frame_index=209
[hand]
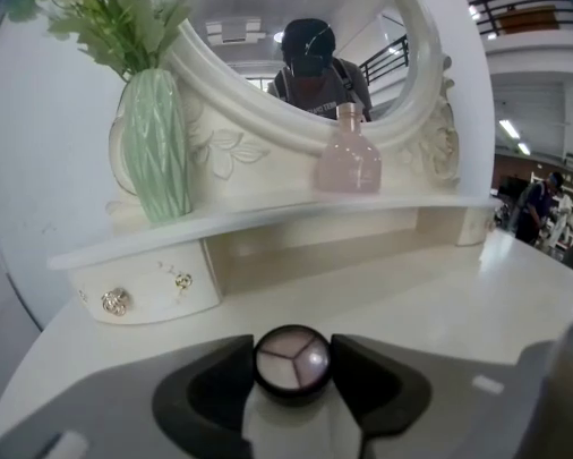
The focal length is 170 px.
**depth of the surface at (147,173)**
0.103 m

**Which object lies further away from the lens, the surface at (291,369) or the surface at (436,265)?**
the surface at (436,265)

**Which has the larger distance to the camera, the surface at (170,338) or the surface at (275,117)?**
the surface at (275,117)

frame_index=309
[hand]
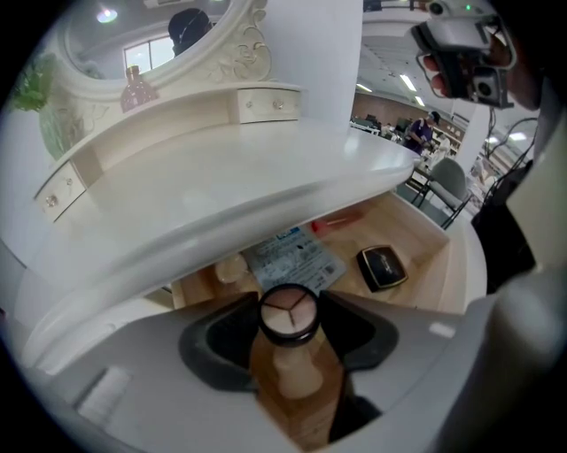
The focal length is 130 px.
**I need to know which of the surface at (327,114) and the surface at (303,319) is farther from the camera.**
the surface at (327,114)

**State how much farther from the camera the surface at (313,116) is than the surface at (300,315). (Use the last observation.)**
0.416 m

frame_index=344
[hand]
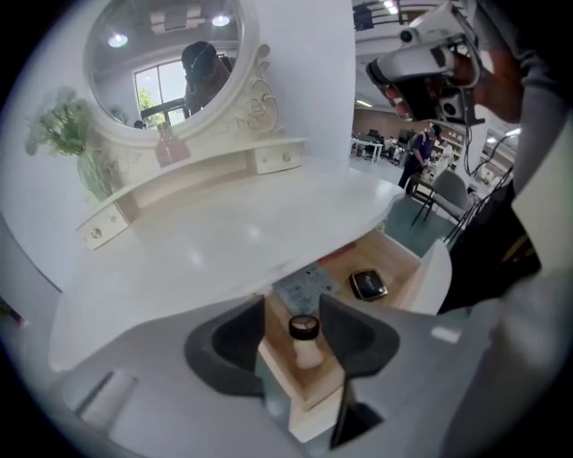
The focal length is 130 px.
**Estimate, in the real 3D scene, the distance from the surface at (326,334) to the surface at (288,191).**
0.304 m

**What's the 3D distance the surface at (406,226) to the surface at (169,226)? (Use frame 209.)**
0.364 m

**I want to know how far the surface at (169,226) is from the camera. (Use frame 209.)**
0.102 m

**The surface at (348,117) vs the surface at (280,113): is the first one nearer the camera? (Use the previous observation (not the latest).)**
nope

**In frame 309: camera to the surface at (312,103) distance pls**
0.446 m

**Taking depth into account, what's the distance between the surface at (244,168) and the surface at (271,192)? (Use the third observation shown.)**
0.256 m

